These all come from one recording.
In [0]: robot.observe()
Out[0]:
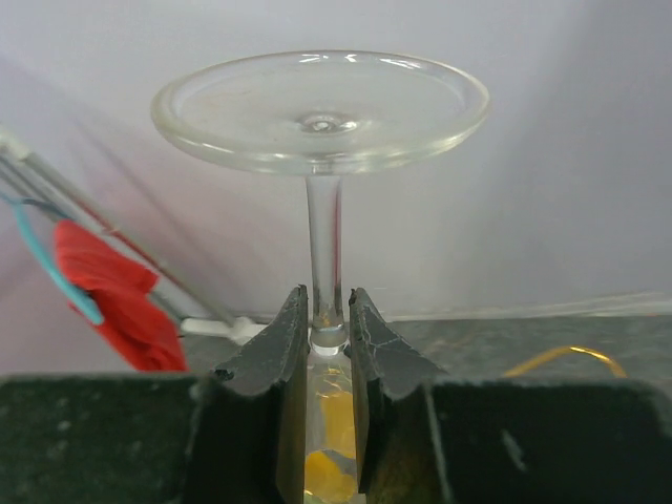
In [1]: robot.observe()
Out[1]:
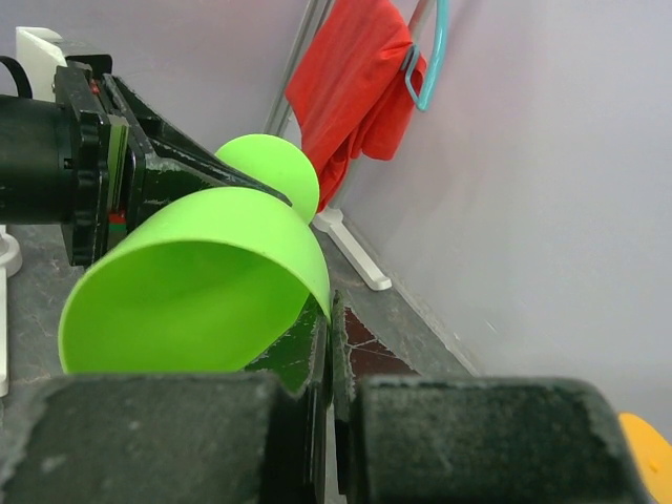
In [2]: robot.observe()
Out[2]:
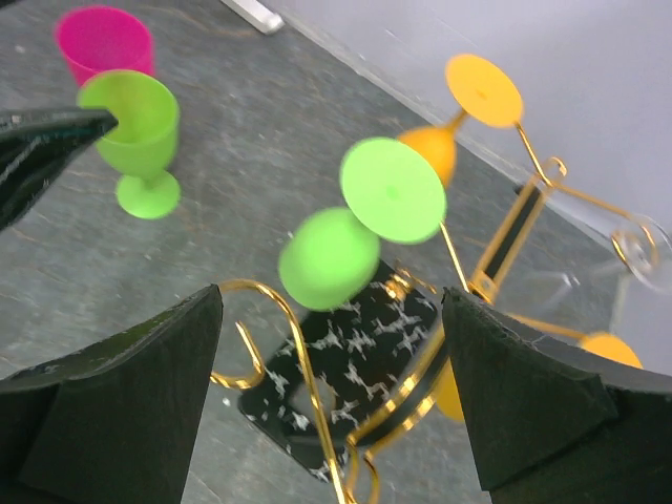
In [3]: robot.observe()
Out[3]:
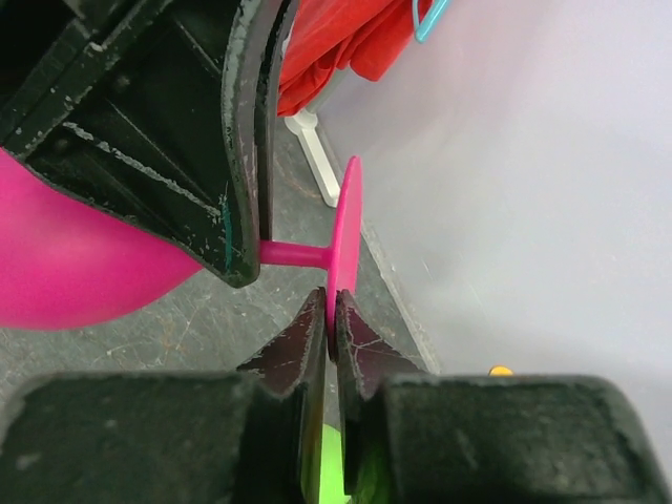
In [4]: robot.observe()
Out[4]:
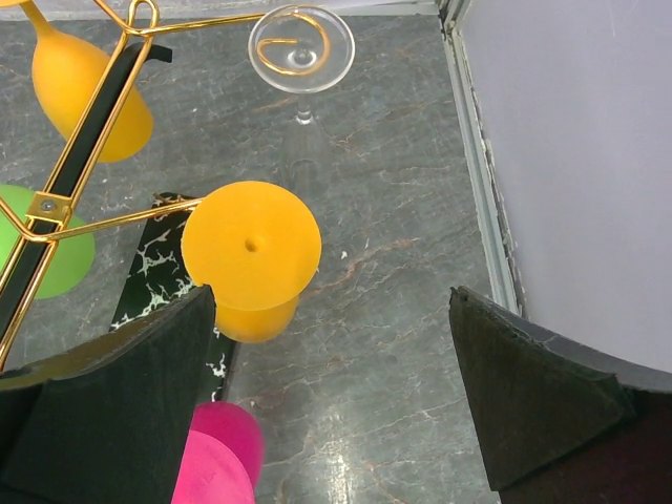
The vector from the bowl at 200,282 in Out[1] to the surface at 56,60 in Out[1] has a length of 14.9 cm.
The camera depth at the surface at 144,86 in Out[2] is 40.2 cm.
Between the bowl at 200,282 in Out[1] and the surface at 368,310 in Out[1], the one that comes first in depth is the bowl at 200,282 in Out[1].
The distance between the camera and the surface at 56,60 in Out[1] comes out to 21.4 cm.
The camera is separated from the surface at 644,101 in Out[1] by 45.9 cm.
